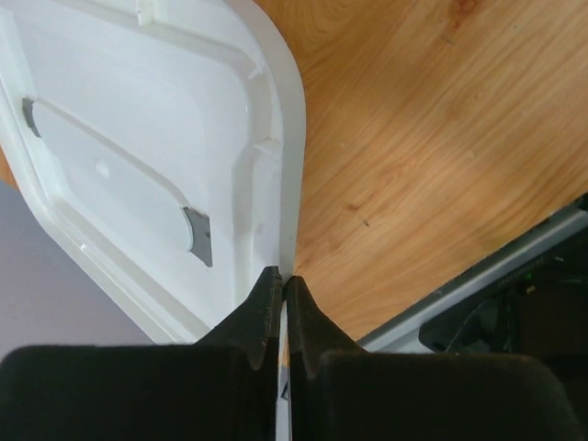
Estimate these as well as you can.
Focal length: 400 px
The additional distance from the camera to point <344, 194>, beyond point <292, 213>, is 139 mm.
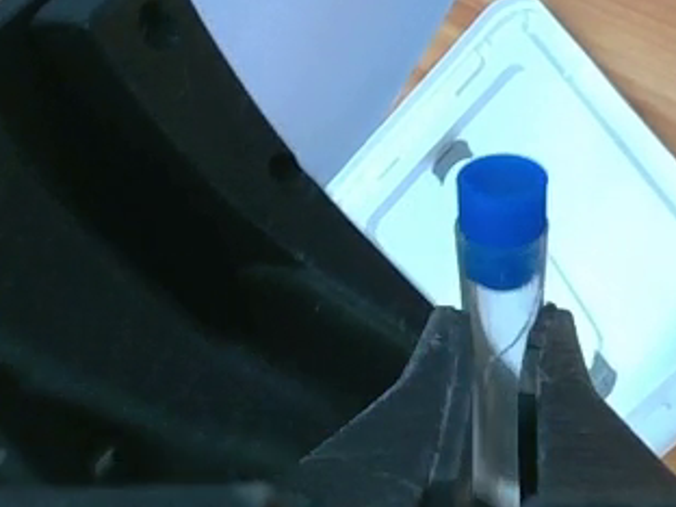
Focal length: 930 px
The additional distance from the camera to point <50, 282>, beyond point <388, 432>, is 38 mm.
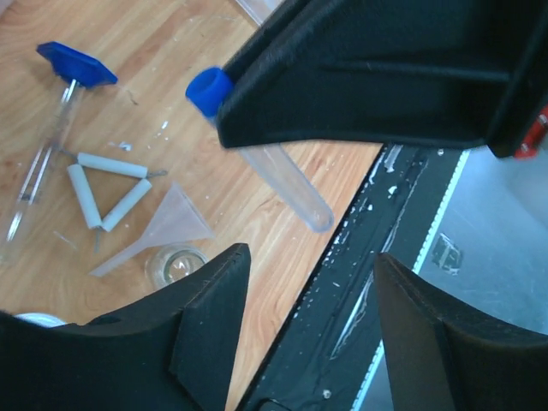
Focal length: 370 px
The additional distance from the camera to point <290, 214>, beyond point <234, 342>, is 276 mm.
